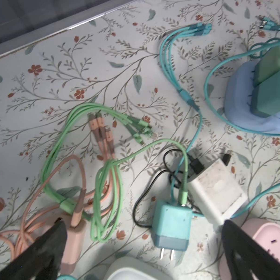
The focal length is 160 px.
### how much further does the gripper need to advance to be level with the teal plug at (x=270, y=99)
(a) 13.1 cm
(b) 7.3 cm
a

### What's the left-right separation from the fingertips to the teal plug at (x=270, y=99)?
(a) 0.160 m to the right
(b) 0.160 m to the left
a

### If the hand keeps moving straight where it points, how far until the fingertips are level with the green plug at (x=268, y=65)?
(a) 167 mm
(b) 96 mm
a

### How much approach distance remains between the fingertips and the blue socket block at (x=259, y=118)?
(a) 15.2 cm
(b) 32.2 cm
a

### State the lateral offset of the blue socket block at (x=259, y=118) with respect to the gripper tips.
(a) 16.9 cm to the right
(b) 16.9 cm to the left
a

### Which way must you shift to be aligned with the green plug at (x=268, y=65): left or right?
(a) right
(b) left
a

